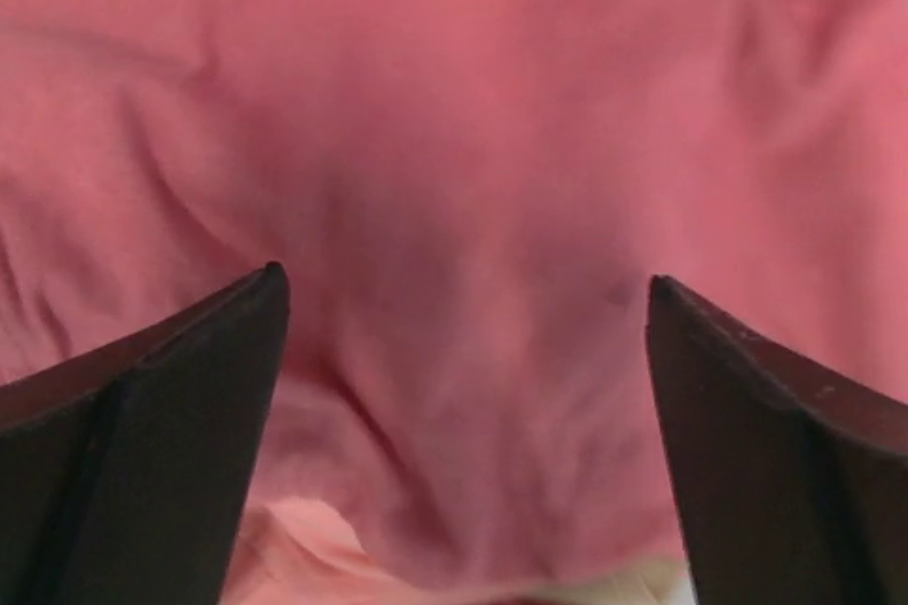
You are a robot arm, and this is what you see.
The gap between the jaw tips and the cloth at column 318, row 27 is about 67 millimetres.
